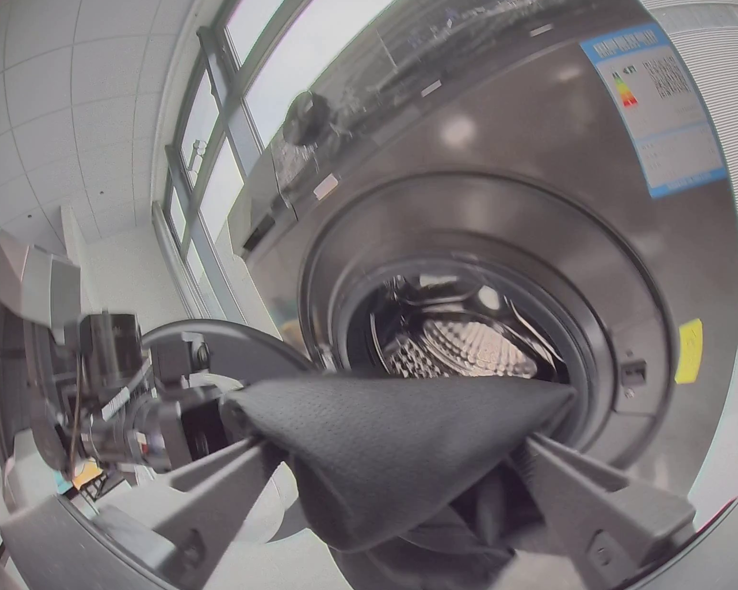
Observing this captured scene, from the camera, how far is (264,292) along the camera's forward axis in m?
0.424

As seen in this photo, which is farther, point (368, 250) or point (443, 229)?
point (368, 250)

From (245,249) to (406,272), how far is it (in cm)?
30.7

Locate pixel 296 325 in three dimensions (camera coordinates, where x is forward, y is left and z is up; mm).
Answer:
(399, 118, -50)

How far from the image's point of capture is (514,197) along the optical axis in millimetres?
150

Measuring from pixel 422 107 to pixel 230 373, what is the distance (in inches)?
15.70

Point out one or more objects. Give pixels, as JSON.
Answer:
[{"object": "garment", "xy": [390, 443]}]

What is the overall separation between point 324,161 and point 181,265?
395.4 cm

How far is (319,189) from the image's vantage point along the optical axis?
251 mm

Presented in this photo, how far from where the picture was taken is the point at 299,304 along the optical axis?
1.203 ft

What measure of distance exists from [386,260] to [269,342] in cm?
22.6

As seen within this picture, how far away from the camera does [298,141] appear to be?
0.726 feet

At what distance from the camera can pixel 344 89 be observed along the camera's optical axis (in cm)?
18.7

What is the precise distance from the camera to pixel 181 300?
3073 millimetres

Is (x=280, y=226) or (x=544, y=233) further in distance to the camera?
(x=280, y=226)

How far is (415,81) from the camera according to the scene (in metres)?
0.148

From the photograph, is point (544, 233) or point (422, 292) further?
point (422, 292)

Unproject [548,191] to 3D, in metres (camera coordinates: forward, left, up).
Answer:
(0.132, -0.117, 0.070)
